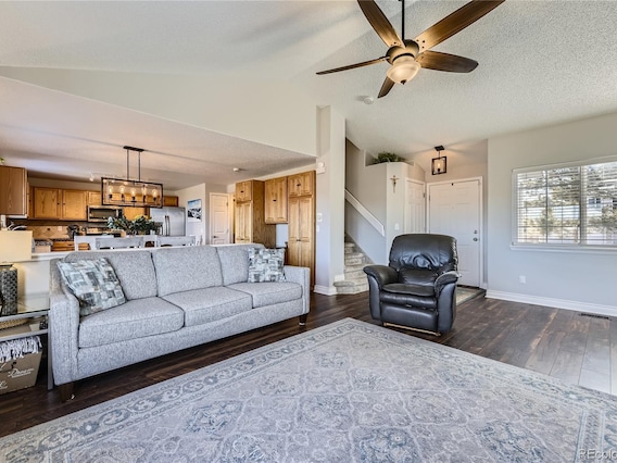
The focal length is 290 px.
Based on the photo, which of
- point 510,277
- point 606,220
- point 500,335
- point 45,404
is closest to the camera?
point 45,404

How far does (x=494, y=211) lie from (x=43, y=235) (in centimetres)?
971

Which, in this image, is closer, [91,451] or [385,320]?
[91,451]

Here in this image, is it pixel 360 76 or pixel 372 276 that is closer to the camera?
pixel 372 276

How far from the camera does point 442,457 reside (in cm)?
151

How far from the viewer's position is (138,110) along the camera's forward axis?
3.06 metres

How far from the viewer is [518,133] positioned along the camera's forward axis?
4689 mm

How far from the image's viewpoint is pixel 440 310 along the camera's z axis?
120 inches

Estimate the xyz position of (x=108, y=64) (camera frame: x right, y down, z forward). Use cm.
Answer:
(-191, -158, 275)

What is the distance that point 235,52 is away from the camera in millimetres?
3144

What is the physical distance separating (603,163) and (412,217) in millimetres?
2913

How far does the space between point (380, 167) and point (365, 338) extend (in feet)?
12.9

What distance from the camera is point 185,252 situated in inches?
127

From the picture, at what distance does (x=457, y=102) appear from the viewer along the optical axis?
14.3 ft

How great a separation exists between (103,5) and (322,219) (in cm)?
377

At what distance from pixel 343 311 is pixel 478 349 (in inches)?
64.9

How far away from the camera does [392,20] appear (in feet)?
10.8

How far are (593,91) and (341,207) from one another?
11.5 ft

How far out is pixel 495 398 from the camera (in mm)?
2019

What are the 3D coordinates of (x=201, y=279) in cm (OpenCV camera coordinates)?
(-118, 53, 321)

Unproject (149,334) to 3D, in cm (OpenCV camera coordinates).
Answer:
(-127, 82, 232)

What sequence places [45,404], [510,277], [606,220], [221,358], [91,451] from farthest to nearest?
[510,277]
[606,220]
[221,358]
[45,404]
[91,451]

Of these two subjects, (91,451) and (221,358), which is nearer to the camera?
(91,451)
